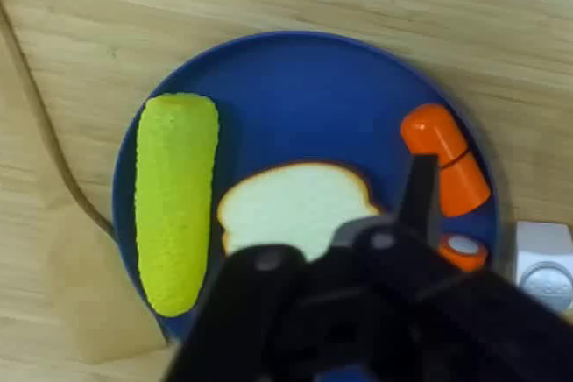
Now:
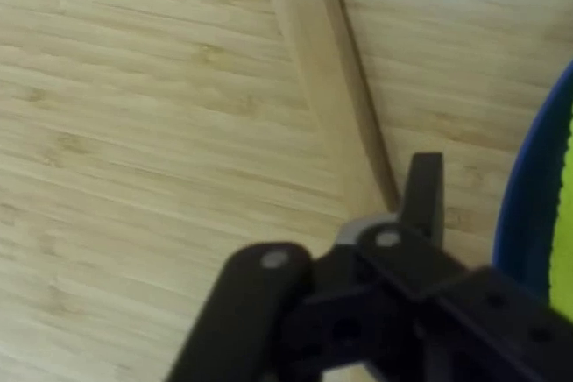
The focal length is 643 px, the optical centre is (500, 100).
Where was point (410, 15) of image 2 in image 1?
[68, 75]
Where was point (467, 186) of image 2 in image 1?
[107, 163]
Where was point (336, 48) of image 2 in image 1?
[24, 93]
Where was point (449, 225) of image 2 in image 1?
[99, 183]
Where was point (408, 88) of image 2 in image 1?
[70, 113]
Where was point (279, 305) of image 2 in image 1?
on the gripper
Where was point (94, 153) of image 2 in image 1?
out of view
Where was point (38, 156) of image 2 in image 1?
out of view
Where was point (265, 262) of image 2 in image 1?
on the gripper
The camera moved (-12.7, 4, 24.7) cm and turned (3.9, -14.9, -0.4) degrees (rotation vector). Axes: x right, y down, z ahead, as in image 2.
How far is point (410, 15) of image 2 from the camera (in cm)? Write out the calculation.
Same point in image 1: (68, 75)
Lens distortion: small
Without the rotation = (68, 75) rotated by (-3.9, 14.9, 0.4) degrees = (279, 117)
Shift in x = 279 − 410 = -131 px
Pixels from centre = 279 − 500 = -221 px
Depth = (focal length × move right − pixels from centre × move ahead) / shift = (643 × (-12.7) − (-221) × 24.7) / (-131) = (-8166.1 − (-5458.7)) / (-131) = -2707.4 / (-131) = 20.7 cm
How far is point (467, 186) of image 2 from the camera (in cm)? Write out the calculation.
Same point in image 1: (107, 163)
Lens distortion: small
Without the rotation = (107, 163) rotated by (-3.9, 14.9, 0.4) degrees = (306, 196)
Shift in x = 306 − 467 = -161 px
Pixels from centre = 306 − 500 = -194 px
Depth = (focal length × move right − pixels from centre × move ahead) / shift = (643 × (-12.7) − (-194) × 24.7) / (-161) = (-8166.1 − (-4791.8)) / (-161) = -3374.3 / (-161) = 21.0 cm
